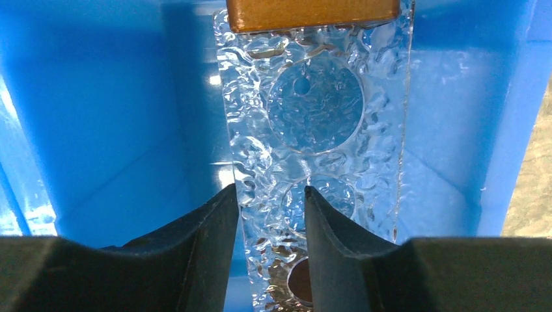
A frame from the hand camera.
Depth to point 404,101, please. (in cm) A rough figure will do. ~12 cm
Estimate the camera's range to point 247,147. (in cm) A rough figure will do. ~12 cm
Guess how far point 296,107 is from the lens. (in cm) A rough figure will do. ~12 cm
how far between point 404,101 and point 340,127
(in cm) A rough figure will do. ~3 cm
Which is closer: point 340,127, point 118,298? Point 118,298
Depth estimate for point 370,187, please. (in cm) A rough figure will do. ~13 cm
